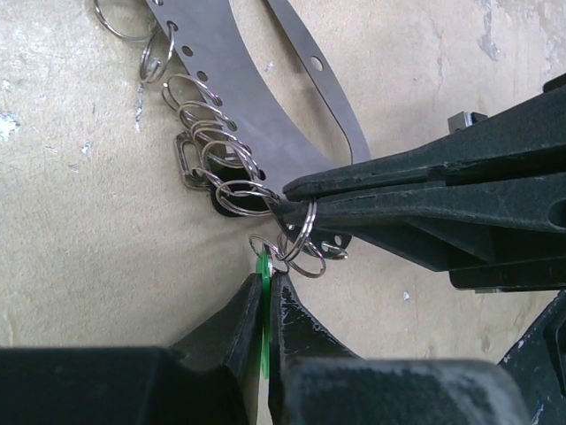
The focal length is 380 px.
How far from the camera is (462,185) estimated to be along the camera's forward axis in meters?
0.108

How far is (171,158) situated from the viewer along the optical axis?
0.148 metres

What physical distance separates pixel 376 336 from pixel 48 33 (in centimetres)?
20.2

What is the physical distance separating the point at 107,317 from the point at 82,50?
3.63 inches

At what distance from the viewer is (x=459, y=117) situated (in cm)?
16.8

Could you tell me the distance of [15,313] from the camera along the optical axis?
116 millimetres

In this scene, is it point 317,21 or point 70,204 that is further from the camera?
point 317,21

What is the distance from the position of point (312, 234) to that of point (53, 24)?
0.114 m

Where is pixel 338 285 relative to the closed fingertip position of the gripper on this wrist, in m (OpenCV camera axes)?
(0.034, 0.011, 0.048)

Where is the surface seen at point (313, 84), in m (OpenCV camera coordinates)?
(0.016, -0.065, 0.194)

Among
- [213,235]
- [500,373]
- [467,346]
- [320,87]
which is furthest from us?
[467,346]

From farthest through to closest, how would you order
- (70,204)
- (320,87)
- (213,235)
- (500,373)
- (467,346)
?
1. (467,346)
2. (320,87)
3. (213,235)
4. (70,204)
5. (500,373)

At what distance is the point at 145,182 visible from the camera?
5.58 inches

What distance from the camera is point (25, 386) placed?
3.1cm

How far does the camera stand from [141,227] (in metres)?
0.140

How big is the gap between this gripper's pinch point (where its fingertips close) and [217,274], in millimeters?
24

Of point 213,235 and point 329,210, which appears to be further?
point 213,235

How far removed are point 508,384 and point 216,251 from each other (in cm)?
13.4

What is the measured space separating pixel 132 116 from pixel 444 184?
110mm

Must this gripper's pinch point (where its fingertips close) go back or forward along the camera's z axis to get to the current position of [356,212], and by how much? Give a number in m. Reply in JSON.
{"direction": "back", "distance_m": 0.032}

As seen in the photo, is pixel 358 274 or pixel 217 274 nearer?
pixel 217 274

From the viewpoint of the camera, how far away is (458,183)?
11.4 cm

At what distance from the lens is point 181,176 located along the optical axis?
0.150 m

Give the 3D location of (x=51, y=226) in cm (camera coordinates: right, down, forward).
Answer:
(-7.5, 0.4, 12.3)

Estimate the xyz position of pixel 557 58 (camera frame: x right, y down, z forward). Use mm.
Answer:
(299, -167, 406)

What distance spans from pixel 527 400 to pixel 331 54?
7.85 inches

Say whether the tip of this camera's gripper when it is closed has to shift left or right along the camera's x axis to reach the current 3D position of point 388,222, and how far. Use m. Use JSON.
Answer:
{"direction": "right", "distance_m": 0.041}
